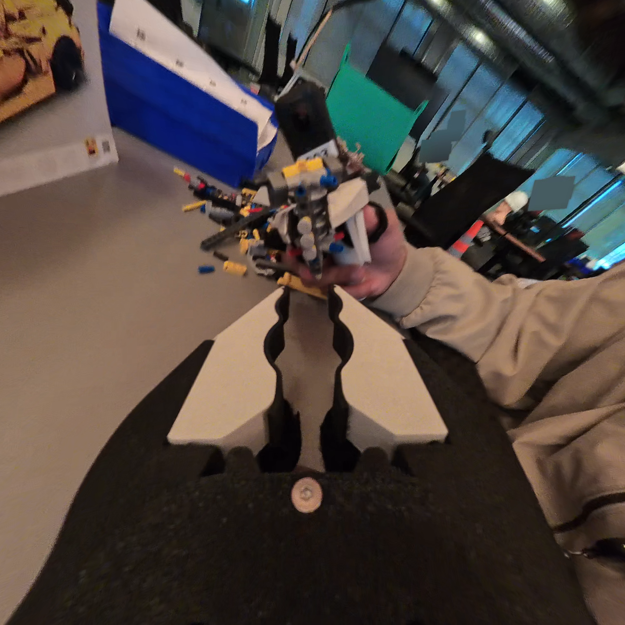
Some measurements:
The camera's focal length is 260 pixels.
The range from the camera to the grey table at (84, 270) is 20.5 cm.
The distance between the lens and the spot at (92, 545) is 4.6 cm.
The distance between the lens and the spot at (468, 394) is 30.8 cm.
